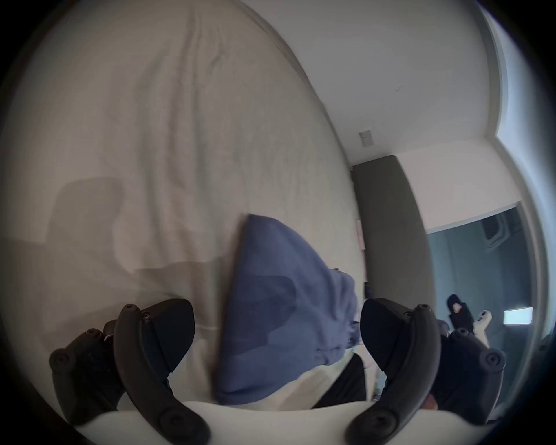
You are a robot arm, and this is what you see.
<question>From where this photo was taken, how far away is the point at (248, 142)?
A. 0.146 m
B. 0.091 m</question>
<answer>A.</answer>
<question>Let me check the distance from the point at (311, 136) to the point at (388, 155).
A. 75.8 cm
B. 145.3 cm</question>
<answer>B.</answer>
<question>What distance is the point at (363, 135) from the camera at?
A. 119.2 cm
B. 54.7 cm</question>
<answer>A.</answer>
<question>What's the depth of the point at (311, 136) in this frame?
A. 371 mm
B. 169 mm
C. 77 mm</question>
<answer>A.</answer>
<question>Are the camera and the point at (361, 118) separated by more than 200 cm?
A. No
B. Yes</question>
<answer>A.</answer>
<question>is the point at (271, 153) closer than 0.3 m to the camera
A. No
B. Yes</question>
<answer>B.</answer>
